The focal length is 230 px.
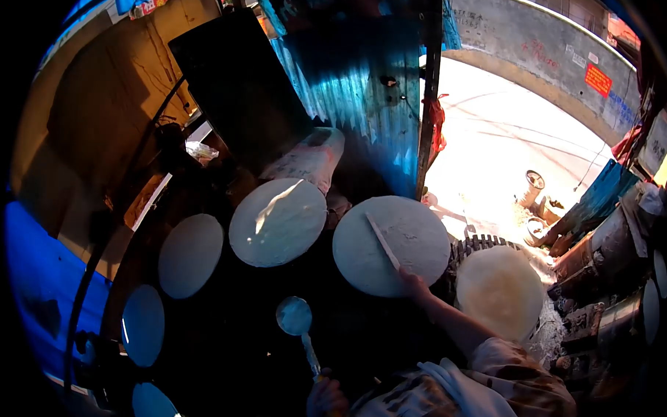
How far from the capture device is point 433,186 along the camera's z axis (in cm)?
212.3

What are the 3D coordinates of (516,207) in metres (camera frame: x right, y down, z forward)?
(1.960, -0.025, 1.832)

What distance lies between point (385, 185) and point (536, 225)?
1530 millimetres

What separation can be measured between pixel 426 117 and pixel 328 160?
56.5 cm

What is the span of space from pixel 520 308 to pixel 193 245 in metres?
1.271

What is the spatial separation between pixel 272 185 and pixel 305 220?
9.42 inches

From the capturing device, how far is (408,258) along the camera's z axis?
0.646 meters

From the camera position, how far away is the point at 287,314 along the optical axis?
51.4cm

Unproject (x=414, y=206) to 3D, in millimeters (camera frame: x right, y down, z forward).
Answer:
(291, -7, 780)

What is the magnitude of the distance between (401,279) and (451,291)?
0.257 meters

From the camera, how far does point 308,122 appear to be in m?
1.309

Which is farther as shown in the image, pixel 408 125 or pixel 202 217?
pixel 408 125

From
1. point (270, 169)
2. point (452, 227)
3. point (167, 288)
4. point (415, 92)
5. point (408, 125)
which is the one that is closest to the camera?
point (167, 288)

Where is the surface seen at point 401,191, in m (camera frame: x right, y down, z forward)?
(0.443, -0.113, 1.438)

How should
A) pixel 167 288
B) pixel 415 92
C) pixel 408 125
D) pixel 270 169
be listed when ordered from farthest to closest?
1. pixel 270 169
2. pixel 408 125
3. pixel 415 92
4. pixel 167 288

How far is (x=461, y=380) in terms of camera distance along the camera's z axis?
0.683 feet

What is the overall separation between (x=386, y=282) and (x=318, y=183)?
2.031ft

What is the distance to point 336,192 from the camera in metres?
1.620

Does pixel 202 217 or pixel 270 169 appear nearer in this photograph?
pixel 202 217

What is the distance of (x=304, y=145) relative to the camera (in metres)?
1.219

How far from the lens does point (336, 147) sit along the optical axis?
123.9cm

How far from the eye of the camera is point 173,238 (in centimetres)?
83.4

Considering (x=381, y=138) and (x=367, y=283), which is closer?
(x=367, y=283)
